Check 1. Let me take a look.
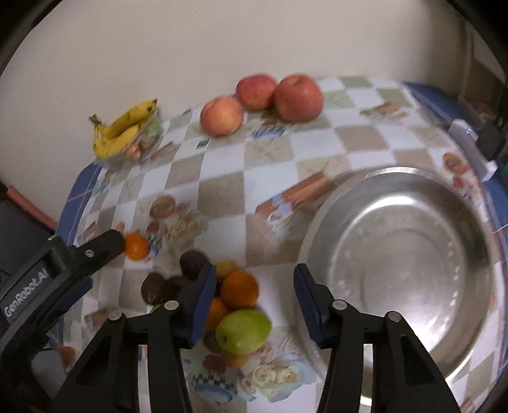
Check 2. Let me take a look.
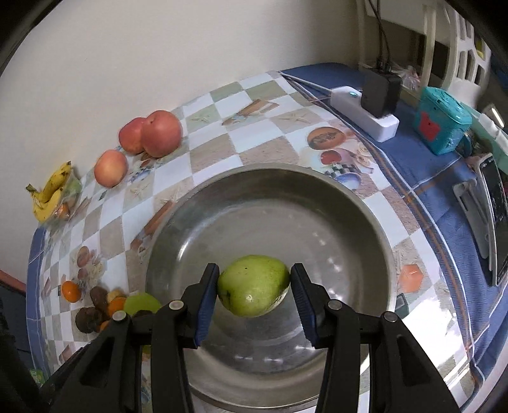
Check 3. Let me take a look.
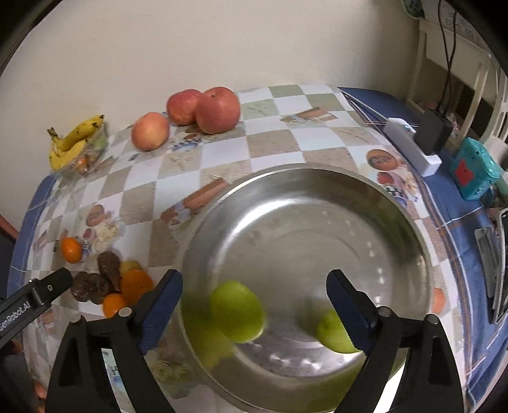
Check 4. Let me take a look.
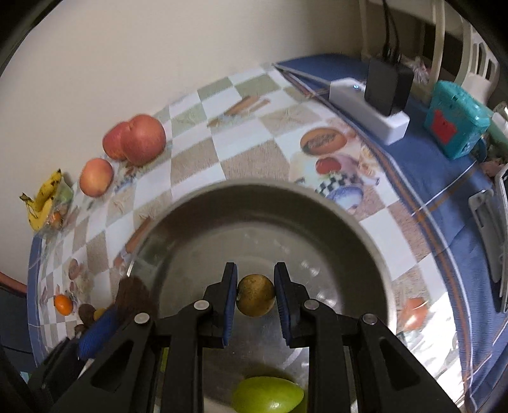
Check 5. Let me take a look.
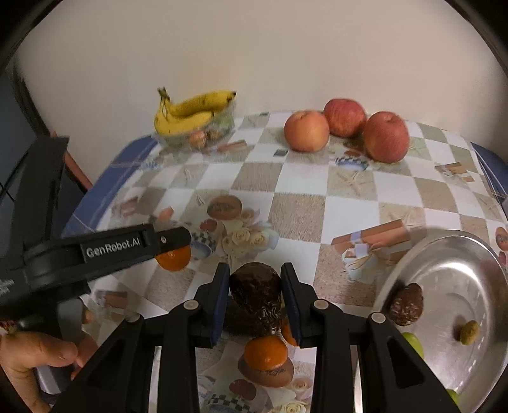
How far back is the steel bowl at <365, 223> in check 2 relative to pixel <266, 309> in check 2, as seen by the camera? The steel bowl at <365, 223> in check 2 is 0.047 metres farther back.
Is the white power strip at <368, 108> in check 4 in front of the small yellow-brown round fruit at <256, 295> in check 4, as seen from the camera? no
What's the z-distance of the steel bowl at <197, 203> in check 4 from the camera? Looks like 0.173 metres.
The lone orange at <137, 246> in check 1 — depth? Roughly 0.219 metres.
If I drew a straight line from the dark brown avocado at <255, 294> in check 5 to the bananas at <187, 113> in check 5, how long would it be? That's roughly 0.402 metres.
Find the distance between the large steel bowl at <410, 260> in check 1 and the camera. About 0.147 metres from the camera.
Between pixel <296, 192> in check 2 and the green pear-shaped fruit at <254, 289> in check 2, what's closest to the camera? The green pear-shaped fruit at <254, 289> in check 2 is closest.
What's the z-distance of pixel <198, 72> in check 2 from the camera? Its depth is about 0.324 metres.
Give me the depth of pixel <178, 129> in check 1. Close to 0.377 metres.
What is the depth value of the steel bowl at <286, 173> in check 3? I'd say 0.193 metres.
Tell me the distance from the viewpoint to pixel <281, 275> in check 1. It's about 0.184 metres away.
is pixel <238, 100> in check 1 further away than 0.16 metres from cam yes
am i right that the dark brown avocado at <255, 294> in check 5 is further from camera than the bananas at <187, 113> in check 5 no
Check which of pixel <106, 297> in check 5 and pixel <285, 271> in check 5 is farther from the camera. Pixel <106, 297> in check 5, I'd say.
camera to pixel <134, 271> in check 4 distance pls That's 0.162 metres.
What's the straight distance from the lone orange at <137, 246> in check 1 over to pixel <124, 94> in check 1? approx 0.401 metres
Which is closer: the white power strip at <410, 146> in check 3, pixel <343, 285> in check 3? Pixel <343, 285> in check 3 is nearer.
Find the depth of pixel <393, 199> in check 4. The depth is 0.152 metres.
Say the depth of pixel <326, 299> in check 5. Estimated at 0.166 metres.
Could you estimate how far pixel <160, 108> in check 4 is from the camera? It's 0.337 metres away.
